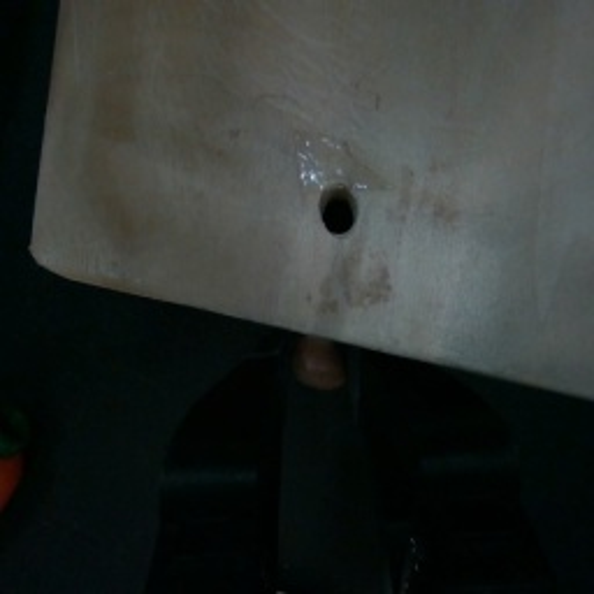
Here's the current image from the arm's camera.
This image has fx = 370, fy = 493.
- Need depth of pixel (x=458, y=462) from the camera.
[A] 13.4 cm
[B] 7.1 cm
[C] 3.7 cm
- B
- depth of pixel (x=26, y=567)
[A] 4.6 cm
[B] 11.3 cm
[C] 17.6 cm
[D] 7.2 cm
- C
- Measure pixel (x=29, y=532) to pixel (x=26, y=567), straight line. Use cm.
- 1.3 cm
